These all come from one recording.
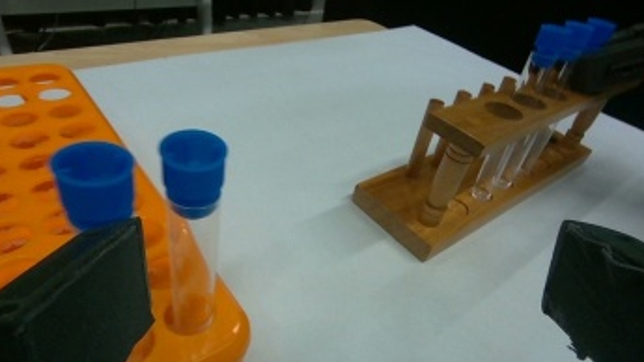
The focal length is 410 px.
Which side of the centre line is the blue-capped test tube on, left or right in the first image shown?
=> left
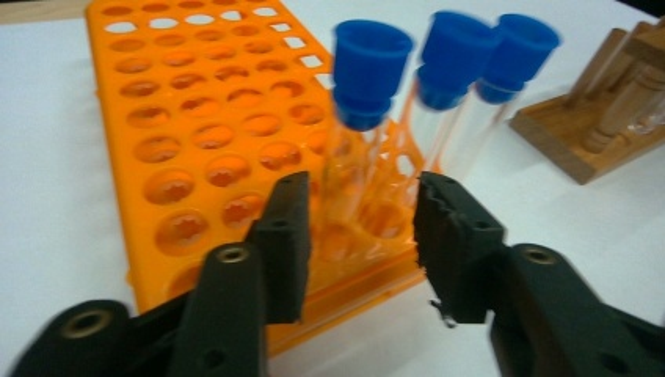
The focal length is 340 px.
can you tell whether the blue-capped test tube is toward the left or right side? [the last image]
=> right
